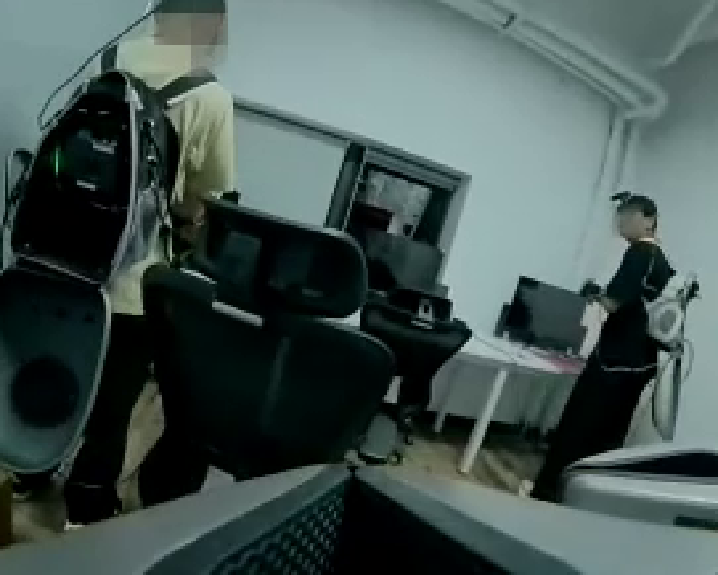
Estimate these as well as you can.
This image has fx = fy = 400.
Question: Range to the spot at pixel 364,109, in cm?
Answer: I'd estimate 243.4 cm.

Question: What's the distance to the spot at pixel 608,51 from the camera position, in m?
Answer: Approximately 2.312 m.

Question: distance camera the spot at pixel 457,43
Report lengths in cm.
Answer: Roughly 244.2 cm.

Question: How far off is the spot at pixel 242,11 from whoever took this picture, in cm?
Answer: Approximately 215.3 cm.

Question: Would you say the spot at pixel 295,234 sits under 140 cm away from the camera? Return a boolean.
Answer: true

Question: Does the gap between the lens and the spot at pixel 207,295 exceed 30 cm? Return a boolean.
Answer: true

